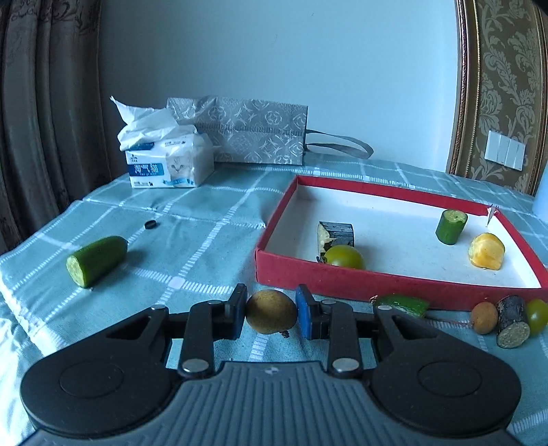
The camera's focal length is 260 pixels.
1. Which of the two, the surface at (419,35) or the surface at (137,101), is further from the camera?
The surface at (137,101).
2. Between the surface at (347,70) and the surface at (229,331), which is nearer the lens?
The surface at (229,331).
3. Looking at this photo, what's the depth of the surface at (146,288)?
19.9 centimetres.
